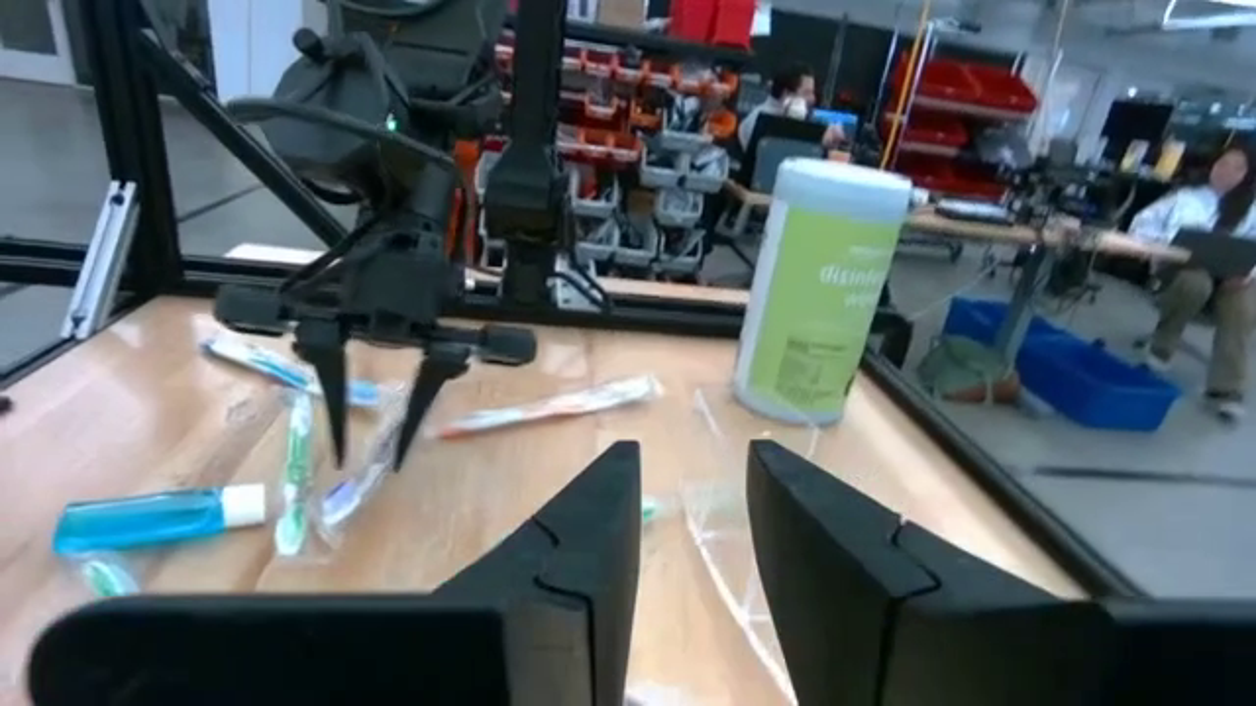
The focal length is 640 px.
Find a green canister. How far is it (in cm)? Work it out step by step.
Location: (821, 289)
Endpoints: (754, 277), (875, 305)
Size in the image = sqrt((875 - 754)^2 + (305 - 277)^2) = 124 px
Actual size: about 10.1 cm
Depth = focal length * actual size / size in the image = 640 * 10.1 / 124 = 52.1 cm
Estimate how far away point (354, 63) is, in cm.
33.0
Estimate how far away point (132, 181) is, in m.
0.568
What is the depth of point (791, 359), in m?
0.536
